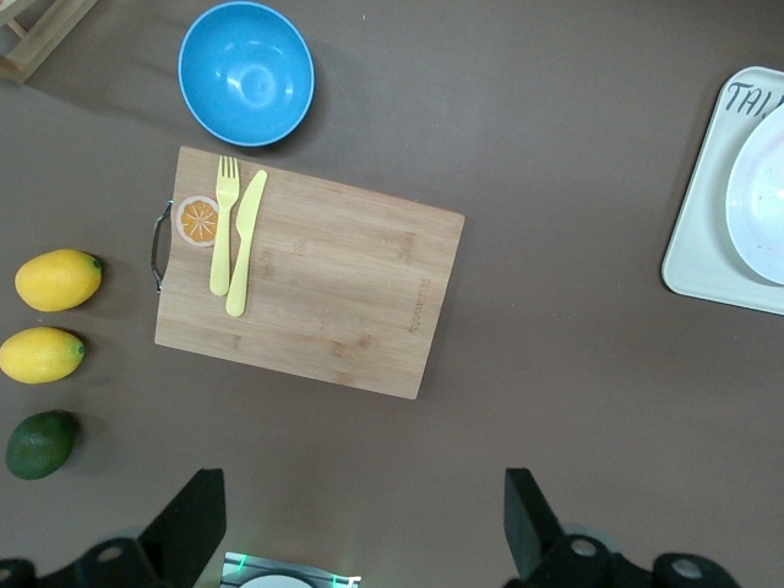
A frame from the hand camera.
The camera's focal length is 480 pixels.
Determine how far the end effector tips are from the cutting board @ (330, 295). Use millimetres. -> 415 mm
